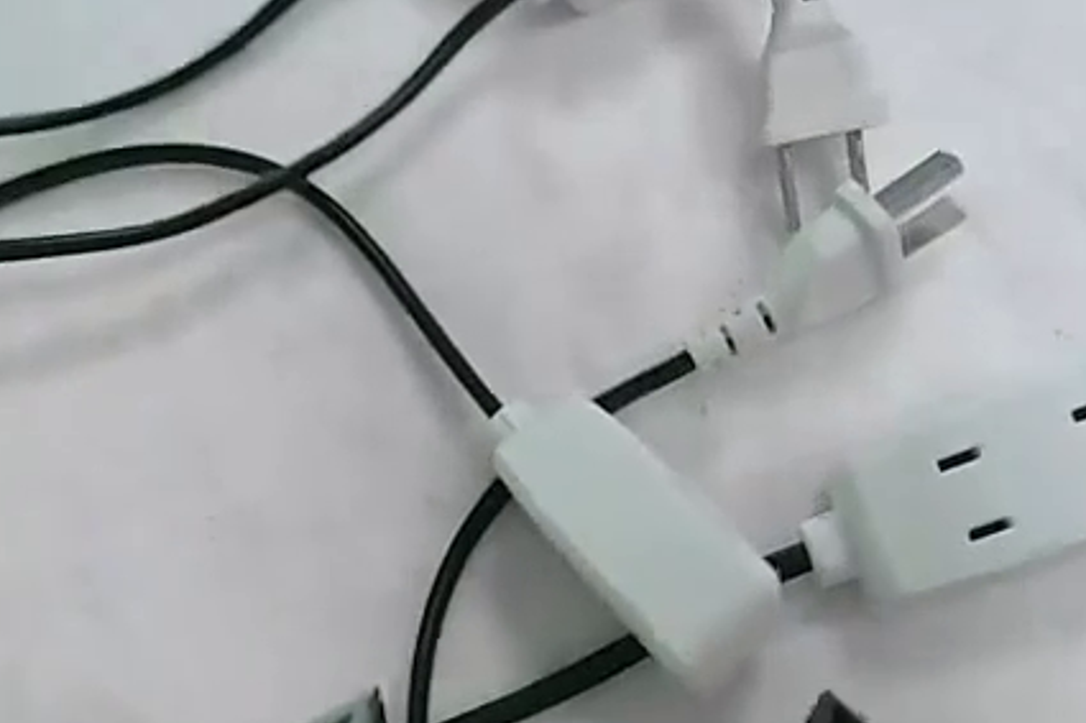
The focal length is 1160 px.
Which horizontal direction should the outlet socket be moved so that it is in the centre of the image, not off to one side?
Left

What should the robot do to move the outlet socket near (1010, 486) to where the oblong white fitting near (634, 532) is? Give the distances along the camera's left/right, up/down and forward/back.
2.3 inches to the left / 0.3 inches down / 0.1 inches forward

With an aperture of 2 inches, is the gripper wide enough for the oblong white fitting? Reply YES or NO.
YES

